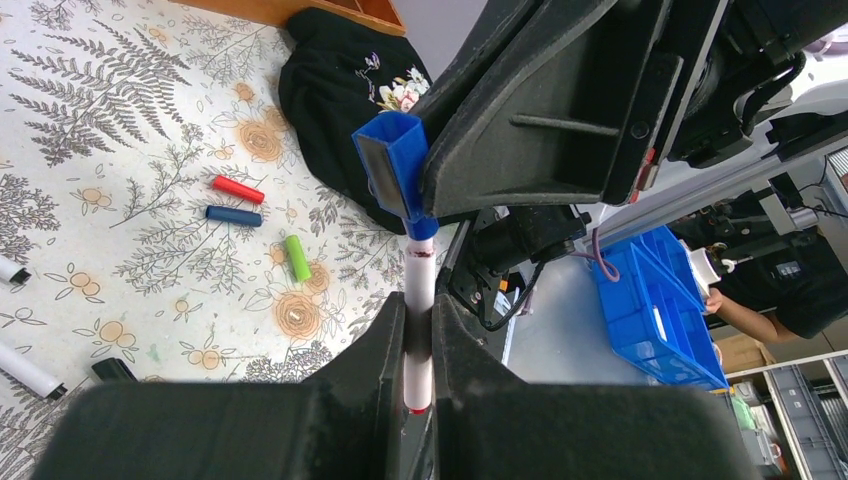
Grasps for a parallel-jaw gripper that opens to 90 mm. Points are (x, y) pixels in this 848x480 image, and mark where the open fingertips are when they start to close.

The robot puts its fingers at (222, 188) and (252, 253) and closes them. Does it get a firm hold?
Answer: No

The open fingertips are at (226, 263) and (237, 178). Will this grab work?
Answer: No

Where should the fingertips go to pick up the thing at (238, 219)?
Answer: [[177, 207], [279, 228]]

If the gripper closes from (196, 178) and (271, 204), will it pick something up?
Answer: Yes

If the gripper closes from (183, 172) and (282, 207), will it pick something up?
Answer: Yes

